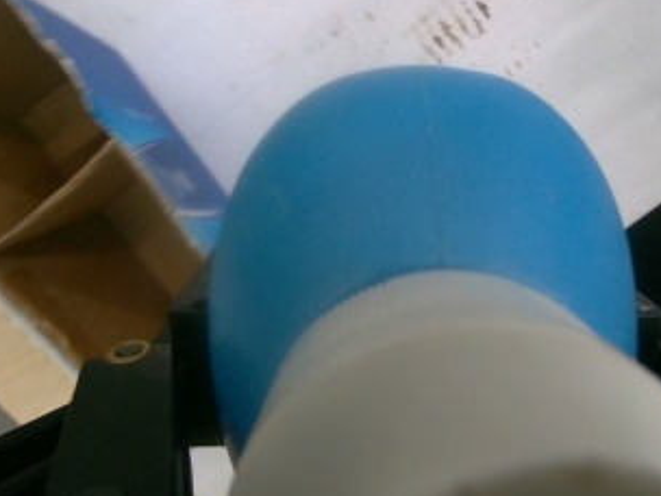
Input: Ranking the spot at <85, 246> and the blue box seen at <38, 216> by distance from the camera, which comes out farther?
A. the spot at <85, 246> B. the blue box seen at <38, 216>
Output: A
